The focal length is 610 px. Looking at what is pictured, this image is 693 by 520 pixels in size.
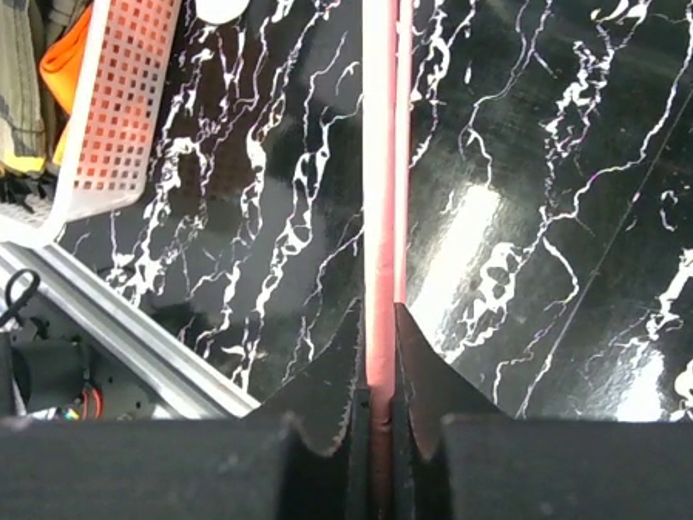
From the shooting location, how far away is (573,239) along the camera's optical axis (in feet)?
1.185

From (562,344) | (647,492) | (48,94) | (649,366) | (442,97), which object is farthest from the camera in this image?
(48,94)

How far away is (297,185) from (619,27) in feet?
0.815

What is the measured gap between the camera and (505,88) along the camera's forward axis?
0.381 metres

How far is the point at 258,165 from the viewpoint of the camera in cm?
48.4

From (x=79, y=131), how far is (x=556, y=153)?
0.326m

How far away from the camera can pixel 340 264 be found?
447mm

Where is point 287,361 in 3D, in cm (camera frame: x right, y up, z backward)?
(-4.4, -7.8, -47.3)

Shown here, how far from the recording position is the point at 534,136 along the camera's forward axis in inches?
14.65

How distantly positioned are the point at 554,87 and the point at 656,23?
67 mm

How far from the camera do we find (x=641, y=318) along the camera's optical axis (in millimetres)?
342

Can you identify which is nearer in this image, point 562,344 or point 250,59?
point 562,344

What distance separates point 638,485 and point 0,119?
1.642ft

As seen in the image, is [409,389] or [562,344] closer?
[409,389]

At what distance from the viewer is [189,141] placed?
522 mm

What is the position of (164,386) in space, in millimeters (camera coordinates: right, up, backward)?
(-156, -109, -536)

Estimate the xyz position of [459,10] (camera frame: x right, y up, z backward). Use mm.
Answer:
(76, 169, -396)

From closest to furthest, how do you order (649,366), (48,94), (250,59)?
(649,366) < (48,94) < (250,59)

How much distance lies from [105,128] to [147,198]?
0.302 ft

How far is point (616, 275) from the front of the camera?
1.145 ft

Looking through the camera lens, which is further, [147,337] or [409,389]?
[147,337]

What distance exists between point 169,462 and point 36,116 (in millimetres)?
457

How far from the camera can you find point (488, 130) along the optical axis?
38.7cm
